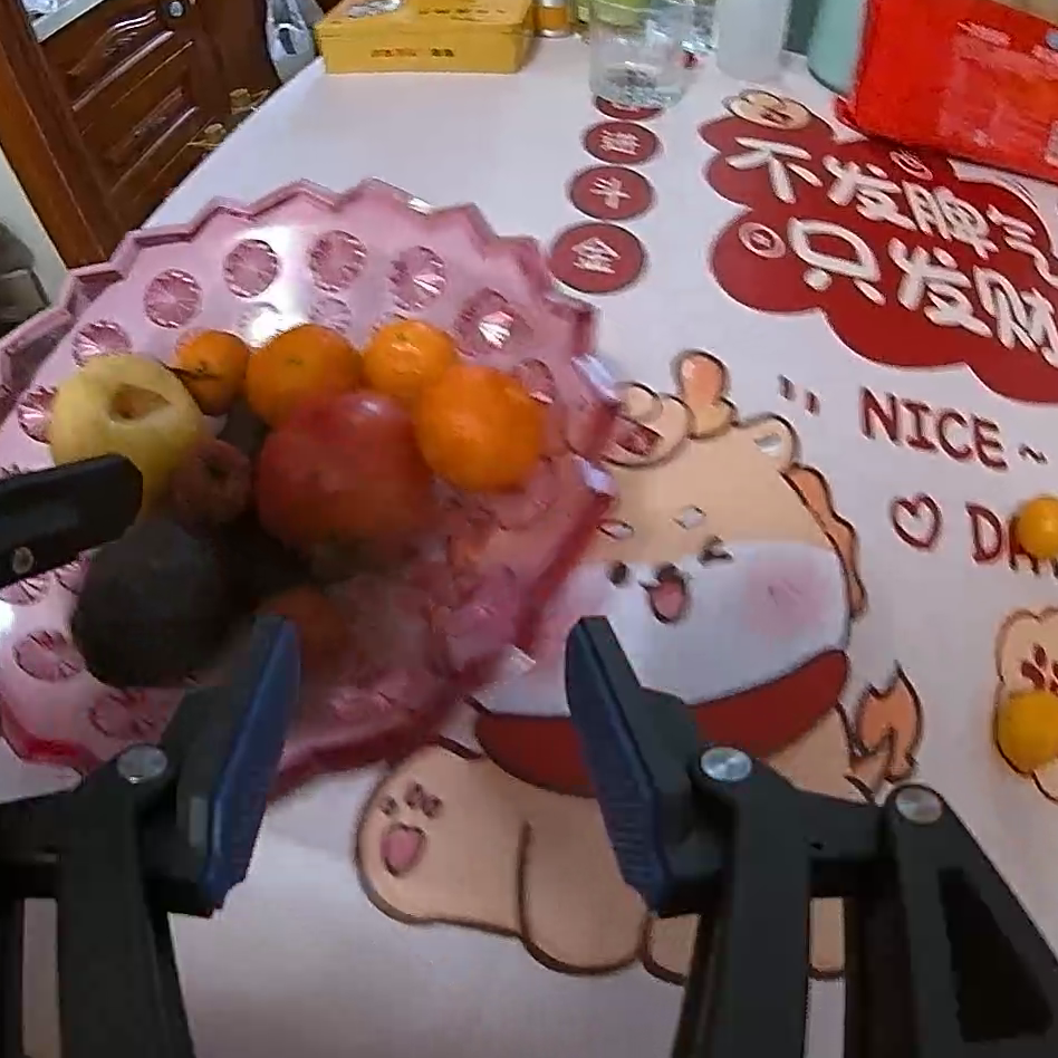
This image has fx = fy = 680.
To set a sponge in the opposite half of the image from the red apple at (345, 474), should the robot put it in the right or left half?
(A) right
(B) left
(A)
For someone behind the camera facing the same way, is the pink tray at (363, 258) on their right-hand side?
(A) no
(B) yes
(A)
